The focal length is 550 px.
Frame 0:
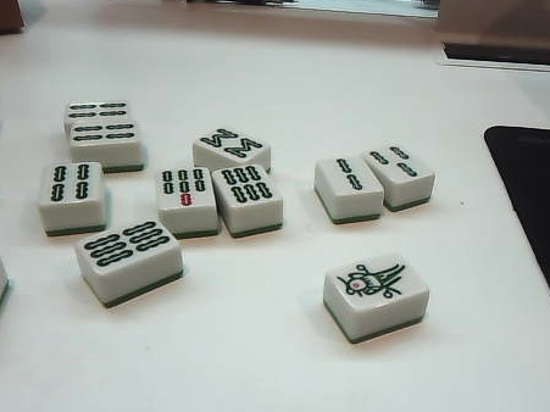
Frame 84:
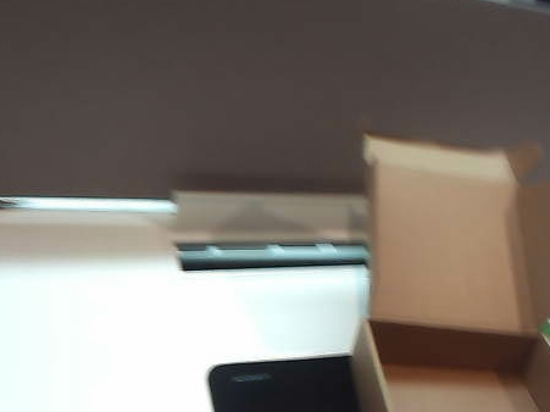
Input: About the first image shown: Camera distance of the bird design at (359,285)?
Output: about 0.263 meters
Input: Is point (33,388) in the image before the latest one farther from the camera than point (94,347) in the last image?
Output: no
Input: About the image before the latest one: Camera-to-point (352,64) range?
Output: about 0.558 meters
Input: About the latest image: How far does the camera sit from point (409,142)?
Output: about 0.656 meters
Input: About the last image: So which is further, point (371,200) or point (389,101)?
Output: point (389,101)
